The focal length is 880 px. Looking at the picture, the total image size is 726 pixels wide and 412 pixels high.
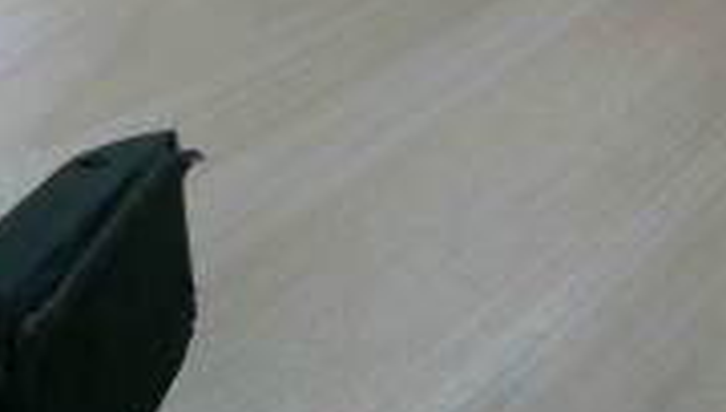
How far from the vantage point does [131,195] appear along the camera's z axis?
0.281 ft

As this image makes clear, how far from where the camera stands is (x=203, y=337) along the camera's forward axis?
0.155 meters

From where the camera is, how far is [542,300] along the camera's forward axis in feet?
0.506

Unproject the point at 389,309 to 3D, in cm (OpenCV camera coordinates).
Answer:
(0.5, 1.8, 15.5)

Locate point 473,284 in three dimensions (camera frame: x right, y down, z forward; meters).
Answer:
(0.020, 0.014, 0.157)

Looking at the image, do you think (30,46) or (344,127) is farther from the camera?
(30,46)

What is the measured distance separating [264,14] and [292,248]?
0.067 meters

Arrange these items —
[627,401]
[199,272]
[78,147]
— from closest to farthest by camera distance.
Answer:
[627,401]
[199,272]
[78,147]

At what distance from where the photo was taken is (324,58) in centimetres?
19.4

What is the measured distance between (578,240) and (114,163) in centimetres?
9.7

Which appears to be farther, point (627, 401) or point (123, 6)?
point (123, 6)

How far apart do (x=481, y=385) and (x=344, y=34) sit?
90 millimetres

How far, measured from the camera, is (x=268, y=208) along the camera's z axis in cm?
17.1

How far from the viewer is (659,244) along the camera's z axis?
159 millimetres

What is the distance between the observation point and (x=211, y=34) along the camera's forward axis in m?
0.202

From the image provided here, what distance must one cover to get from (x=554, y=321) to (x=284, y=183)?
5.9cm

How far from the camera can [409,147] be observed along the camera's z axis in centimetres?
17.8

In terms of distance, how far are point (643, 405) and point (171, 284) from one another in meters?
0.084

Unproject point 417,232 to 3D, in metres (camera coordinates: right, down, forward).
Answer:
(0.011, 0.005, 0.165)

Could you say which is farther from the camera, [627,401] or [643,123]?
[643,123]

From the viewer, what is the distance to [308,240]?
16.6cm

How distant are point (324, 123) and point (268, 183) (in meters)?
0.019

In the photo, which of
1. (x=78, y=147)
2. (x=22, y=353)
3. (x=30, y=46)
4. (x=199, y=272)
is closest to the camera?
(x=22, y=353)
